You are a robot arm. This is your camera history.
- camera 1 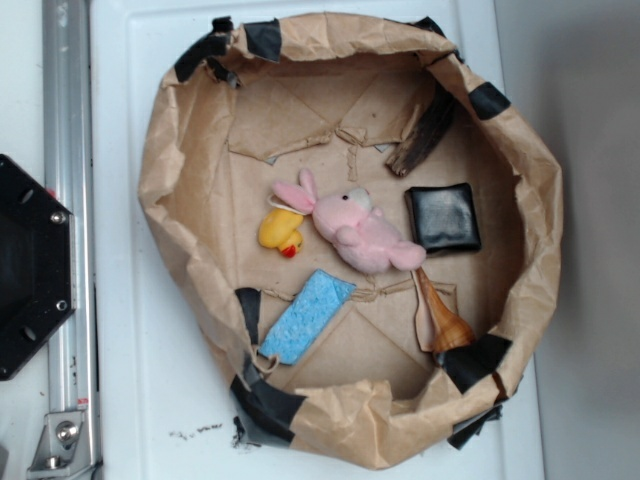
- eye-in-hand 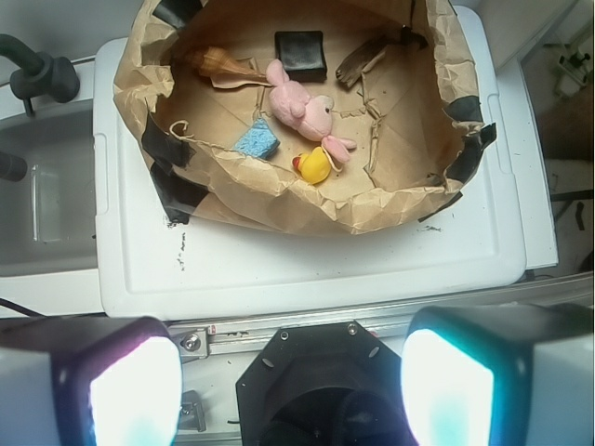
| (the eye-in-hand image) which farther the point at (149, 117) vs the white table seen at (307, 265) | white table seen at (307, 265) |
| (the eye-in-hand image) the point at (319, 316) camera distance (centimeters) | 28.5 |
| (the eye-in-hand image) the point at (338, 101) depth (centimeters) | 30.5 |
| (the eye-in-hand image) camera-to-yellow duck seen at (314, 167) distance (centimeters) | 28.1 |
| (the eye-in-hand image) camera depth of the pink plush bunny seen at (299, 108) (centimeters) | 26.8 |
